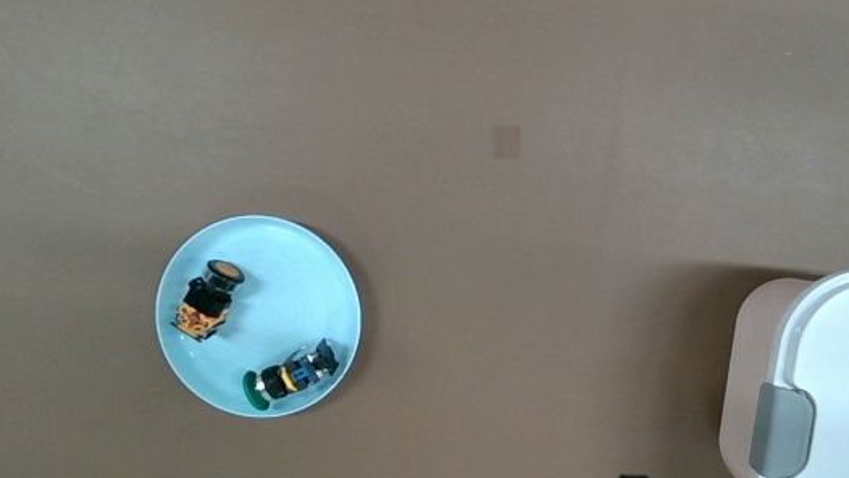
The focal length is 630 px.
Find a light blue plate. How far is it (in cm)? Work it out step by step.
Location: (297, 297)
Edge pixels: (185, 243), (331, 390)
Size in pixels = √((331 − 185)² + (390 − 243)²) = 207 px
Real size ≈ 18.5 cm
Distance = focal length × real size / size in pixels = 630 × 18.5 / 207 = 56.3 cm
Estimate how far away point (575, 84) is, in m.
0.555
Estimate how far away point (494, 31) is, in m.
0.550
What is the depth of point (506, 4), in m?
0.548
